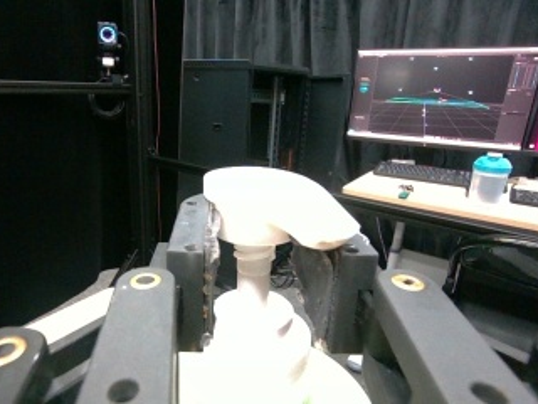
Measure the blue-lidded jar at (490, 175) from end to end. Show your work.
Physical size: about 14.1 cm
Edges: (486, 202), (494, 154)
Size in pixels = sqrt((494 - 486)^2 + (202 - 154)^2) = 49 px
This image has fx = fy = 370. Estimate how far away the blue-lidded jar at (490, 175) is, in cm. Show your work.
Depth = focal length * physical size / size in pixels = 370 * 14.1 / 49 = 106.5 cm
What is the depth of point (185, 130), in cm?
176.7
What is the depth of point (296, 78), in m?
2.017
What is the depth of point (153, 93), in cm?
155.3
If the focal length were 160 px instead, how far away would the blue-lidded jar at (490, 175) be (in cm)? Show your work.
Depth = focal length * physical size / size in pixels = 160 * 14.1 / 49 = 46.0 cm
